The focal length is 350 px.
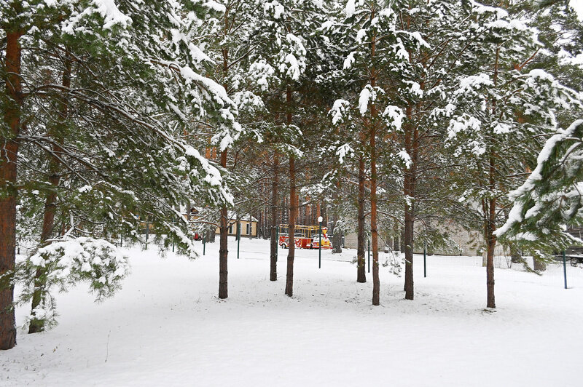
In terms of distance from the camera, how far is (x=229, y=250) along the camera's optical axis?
77.8 feet

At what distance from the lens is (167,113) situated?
8.20m

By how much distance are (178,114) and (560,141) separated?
588cm

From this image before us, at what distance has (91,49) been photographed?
434cm

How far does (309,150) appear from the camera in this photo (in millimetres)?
11344

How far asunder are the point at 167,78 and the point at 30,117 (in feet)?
7.87

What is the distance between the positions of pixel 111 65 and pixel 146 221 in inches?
110

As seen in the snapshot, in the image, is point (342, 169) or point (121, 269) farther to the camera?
point (342, 169)

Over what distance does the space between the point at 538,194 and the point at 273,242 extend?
10.6 metres

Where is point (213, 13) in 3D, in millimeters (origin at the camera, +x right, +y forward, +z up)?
(-1204, 5449, 2773)

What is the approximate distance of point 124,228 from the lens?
19.7 feet

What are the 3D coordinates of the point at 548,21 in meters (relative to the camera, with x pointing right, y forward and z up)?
(9.46, 13.05, 6.34)

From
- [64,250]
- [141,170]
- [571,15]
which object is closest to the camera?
[64,250]

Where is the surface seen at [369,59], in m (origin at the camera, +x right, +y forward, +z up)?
(2.13, 9.64, 3.66)

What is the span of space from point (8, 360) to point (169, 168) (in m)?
4.10

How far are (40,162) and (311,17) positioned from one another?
8.02m

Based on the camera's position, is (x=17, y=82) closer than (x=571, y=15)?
Yes

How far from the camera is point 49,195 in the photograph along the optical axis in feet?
19.7

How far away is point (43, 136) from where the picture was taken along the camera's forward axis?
20.2 ft

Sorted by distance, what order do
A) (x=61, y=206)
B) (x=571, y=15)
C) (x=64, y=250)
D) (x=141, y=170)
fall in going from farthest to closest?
1. (x=571, y=15)
2. (x=141, y=170)
3. (x=61, y=206)
4. (x=64, y=250)

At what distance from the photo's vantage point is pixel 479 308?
10.3 meters

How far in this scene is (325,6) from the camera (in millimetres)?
10469

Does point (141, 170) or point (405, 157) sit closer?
point (141, 170)
